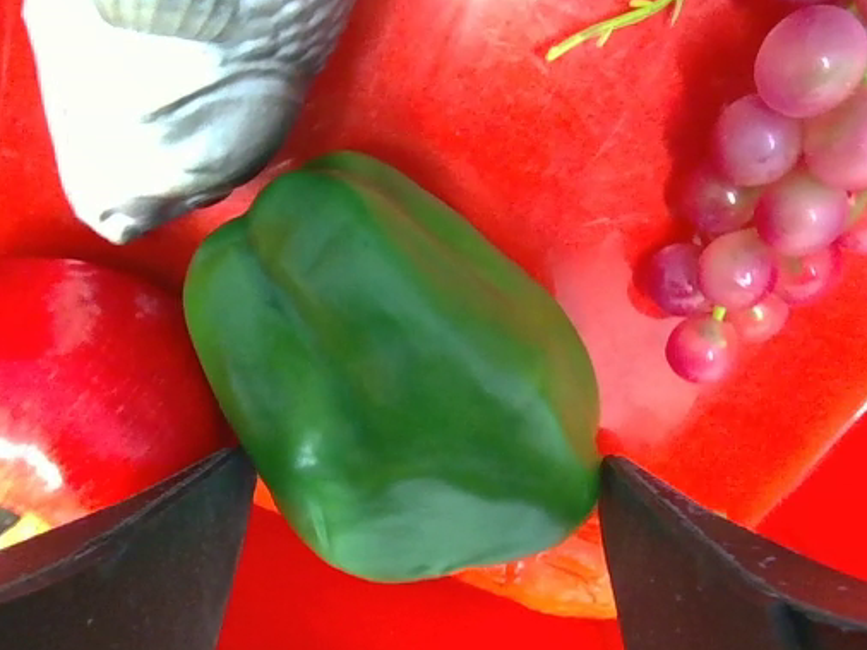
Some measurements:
The span of the glossy green pepper from edge to edge is 0.07 m.
